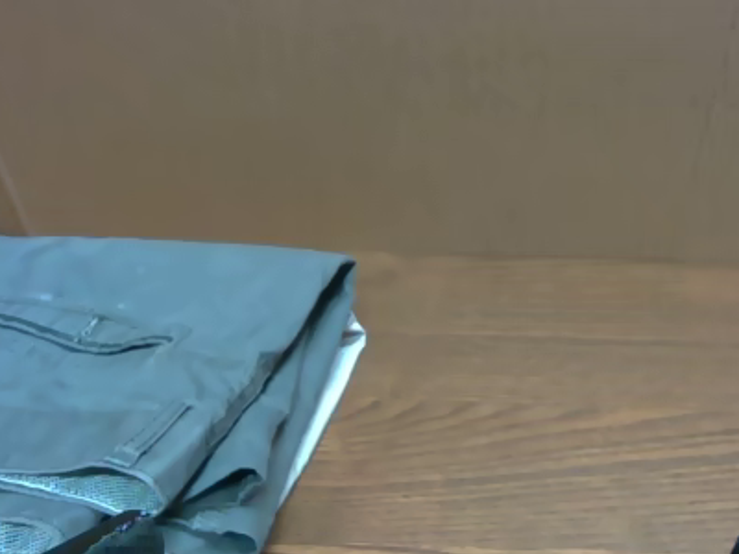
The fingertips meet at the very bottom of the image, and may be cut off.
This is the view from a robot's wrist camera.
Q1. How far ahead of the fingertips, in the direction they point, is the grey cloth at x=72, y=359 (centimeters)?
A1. 20.9 cm.

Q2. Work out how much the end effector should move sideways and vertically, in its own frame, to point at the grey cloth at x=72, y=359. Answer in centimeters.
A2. Left 20.2 cm, down 8.0 cm.

